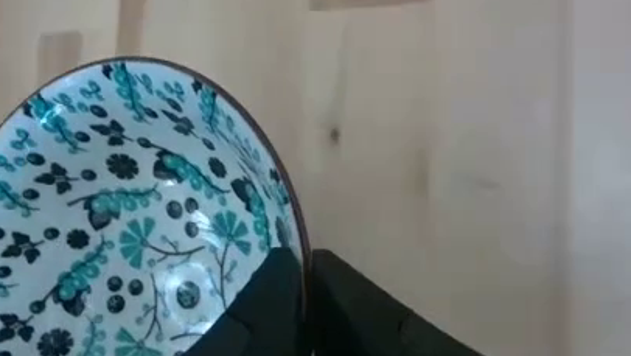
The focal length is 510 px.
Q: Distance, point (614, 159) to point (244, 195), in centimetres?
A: 11.6 cm
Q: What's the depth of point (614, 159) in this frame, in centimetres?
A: 16.8 cm
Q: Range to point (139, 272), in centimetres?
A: 16.0 cm
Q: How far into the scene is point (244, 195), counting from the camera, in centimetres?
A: 14.3 cm
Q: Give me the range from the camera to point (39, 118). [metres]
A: 0.134 m
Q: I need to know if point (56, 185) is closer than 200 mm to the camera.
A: yes
